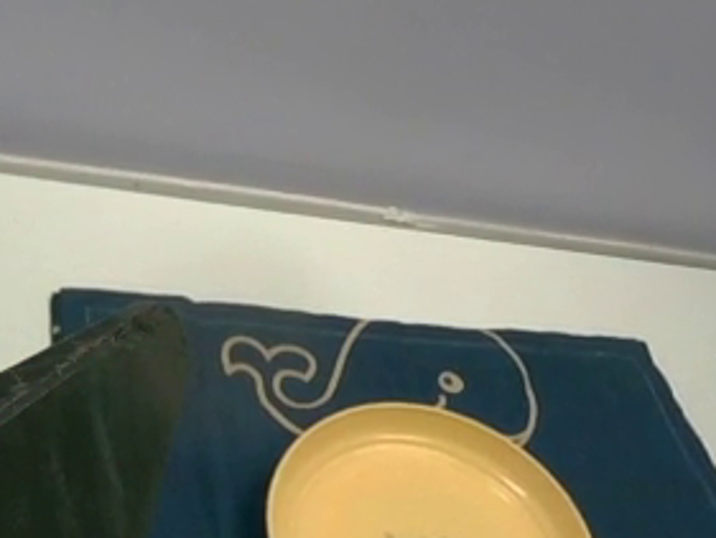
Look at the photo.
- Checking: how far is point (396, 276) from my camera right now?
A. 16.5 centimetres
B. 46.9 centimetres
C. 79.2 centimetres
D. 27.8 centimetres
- C
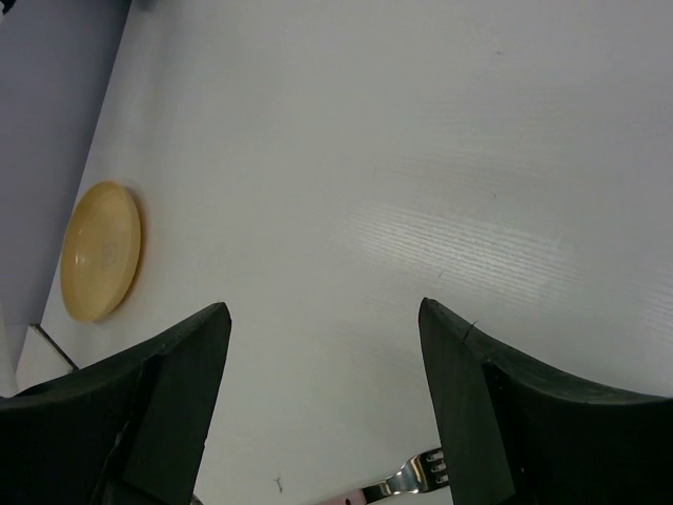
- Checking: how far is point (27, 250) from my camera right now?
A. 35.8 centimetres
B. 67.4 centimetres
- B
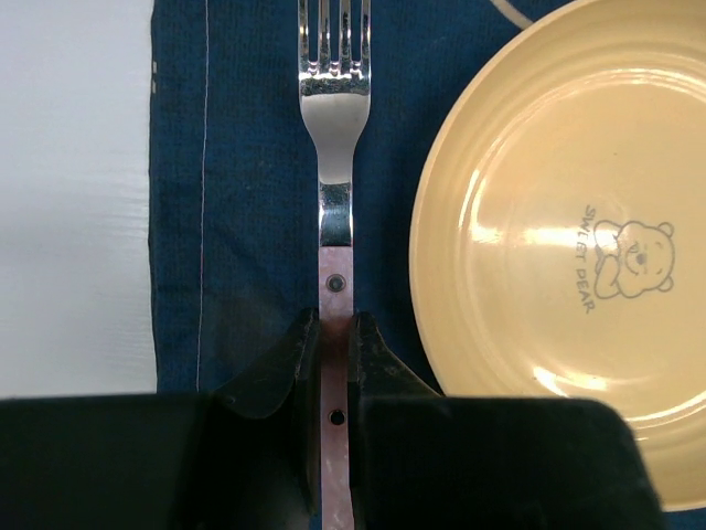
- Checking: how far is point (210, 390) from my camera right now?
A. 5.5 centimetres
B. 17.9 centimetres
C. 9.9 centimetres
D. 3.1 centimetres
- B
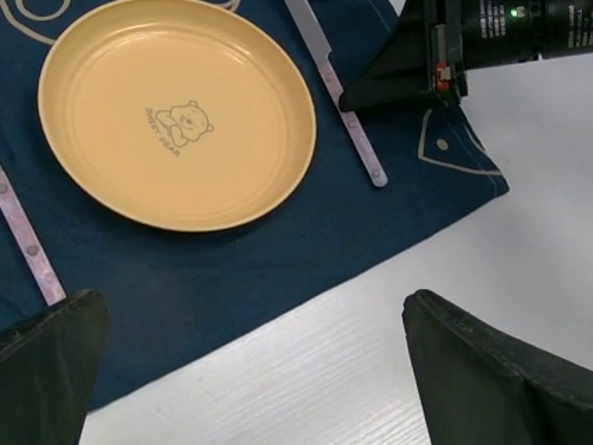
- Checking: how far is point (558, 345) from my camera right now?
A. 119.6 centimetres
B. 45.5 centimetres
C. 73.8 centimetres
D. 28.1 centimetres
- B
